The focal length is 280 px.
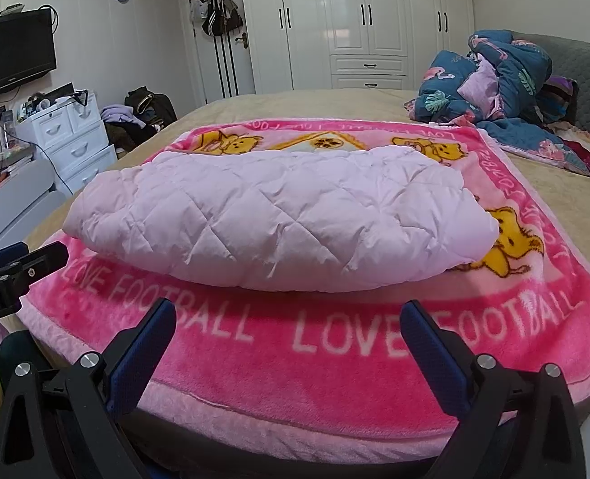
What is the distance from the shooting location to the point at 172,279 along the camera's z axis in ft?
1.150

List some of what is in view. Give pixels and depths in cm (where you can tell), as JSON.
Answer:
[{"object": "white wardrobe", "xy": [358, 10], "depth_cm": 193.1}, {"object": "pale pink quilted garment", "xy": [281, 218], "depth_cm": 28.6}, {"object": "wall TV", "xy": [3, 55]}]

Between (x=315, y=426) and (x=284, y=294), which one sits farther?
(x=284, y=294)

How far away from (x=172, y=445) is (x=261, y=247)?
9.74 inches

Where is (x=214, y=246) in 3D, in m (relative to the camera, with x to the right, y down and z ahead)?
(-0.086, 0.007, 0.286)

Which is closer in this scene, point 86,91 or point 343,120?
point 343,120

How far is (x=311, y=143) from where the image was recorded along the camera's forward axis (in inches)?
28.99

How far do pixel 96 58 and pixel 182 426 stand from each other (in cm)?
257.7

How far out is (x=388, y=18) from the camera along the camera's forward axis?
1933 mm

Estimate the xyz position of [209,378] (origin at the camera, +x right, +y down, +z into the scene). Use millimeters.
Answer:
(-85, 141, 244)

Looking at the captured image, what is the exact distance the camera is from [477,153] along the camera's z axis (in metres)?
0.603

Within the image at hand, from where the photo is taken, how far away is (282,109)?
1203 millimetres

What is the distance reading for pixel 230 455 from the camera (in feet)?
0.673

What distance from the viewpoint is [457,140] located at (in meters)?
0.727

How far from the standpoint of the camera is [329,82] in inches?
97.02

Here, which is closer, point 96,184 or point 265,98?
point 96,184

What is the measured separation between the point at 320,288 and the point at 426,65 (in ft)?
9.604

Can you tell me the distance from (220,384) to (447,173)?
1.117ft
